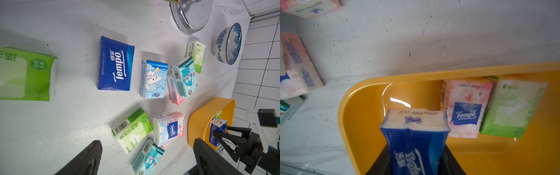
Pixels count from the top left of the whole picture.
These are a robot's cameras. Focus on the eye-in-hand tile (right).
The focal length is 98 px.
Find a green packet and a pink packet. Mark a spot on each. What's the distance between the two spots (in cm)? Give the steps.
Green packet: pixel (511, 106), depth: about 11.2 cm
Pink packet: pixel (467, 109), depth: about 11.7 cm
Difference across the image: about 4.8 cm
Depth difference = 11.7 - 11.2 = 0.5 cm
Distance = sqrt(difference across the image^2 + depth difference^2) = sqrt(4.8^2 + 0.5^2) = 4.8 cm
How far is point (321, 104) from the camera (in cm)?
16.7
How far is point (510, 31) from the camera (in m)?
0.118
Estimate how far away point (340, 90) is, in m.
0.156
